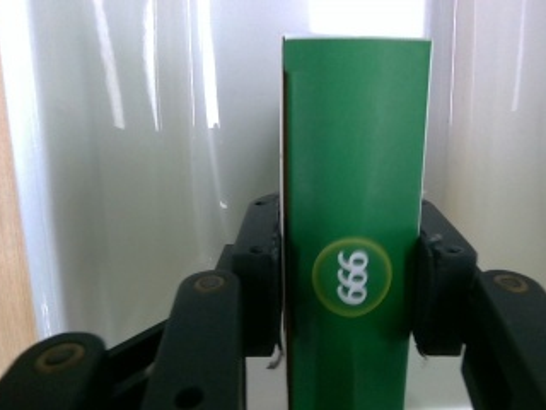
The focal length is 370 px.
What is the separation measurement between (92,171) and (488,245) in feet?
0.781

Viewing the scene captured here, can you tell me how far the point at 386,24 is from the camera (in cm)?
19.9

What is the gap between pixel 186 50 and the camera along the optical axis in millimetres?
203

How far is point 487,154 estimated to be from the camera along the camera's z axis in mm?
207

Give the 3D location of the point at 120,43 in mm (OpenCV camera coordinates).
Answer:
(-80, -85, 203)

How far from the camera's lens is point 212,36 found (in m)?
0.203

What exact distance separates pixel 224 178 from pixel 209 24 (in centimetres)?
8.3

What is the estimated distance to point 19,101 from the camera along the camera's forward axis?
21.1cm

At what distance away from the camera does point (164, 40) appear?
0.663ft

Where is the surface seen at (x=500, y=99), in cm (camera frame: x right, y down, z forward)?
(13.3, -6.1, 20.4)

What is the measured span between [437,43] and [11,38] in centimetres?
22.8

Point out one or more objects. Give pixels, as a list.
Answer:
- green box (355, 154)

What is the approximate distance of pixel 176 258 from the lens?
0.224 metres

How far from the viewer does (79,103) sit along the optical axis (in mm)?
210

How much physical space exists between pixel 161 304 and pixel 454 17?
23.7cm
